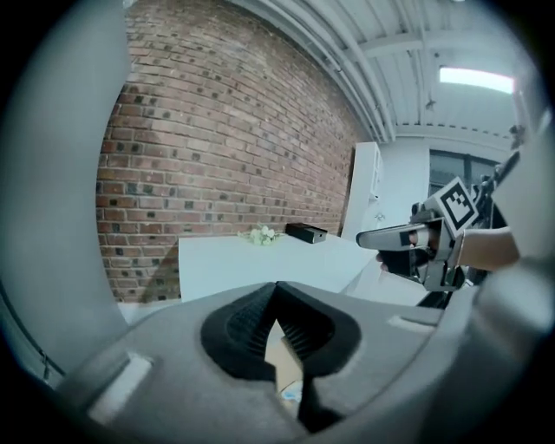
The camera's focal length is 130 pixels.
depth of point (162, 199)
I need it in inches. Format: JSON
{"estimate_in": 19.4}
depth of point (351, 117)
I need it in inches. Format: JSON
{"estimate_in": 55.2}
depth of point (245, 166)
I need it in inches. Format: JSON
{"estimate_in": 28.3}
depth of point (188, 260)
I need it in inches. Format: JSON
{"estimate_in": 16.4}
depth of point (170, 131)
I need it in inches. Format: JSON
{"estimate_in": 17.1}
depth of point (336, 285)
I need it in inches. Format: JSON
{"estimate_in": 16.4}
